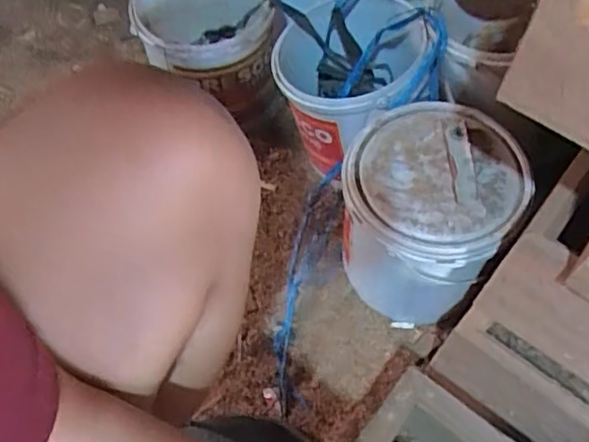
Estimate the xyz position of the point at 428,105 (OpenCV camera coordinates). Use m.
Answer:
(0.135, -0.115, 0.630)

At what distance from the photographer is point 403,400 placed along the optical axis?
1.817 feet

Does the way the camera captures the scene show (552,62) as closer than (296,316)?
Yes

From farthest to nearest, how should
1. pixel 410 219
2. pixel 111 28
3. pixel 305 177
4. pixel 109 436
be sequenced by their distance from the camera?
pixel 111 28, pixel 305 177, pixel 410 219, pixel 109 436

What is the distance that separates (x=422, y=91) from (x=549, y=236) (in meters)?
0.222

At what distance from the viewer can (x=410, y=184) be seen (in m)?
0.587

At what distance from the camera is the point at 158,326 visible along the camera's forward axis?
33.2 centimetres

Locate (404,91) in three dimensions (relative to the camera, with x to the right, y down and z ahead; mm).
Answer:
(114, -133, 647)

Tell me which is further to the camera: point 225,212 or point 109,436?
point 225,212

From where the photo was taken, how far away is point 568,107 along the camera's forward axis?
1.153 feet

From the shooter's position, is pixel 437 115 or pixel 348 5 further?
pixel 348 5

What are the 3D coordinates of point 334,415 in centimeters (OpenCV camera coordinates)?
(4.3, 20.9, 67.9)

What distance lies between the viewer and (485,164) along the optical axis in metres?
0.580

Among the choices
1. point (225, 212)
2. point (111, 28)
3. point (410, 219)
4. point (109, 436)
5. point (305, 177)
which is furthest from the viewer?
point (111, 28)

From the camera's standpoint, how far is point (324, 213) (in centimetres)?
76.2

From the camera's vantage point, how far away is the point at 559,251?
48.9 cm

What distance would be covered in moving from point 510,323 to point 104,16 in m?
0.756

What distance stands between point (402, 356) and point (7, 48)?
70.5 cm

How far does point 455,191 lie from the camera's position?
21.62 inches

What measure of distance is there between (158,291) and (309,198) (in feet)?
1.510

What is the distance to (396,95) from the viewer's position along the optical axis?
0.648m

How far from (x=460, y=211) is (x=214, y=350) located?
0.286 meters

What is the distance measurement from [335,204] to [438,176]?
0.641ft
